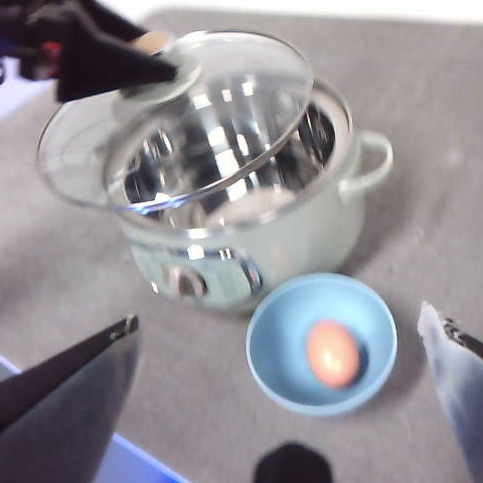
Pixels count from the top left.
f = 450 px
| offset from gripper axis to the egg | right: 4 centimetres / down: 15 centimetres |
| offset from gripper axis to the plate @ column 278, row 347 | left: 1 centimetre / down: 16 centimetres |
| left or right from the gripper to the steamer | left |
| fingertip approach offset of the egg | 19 centimetres |
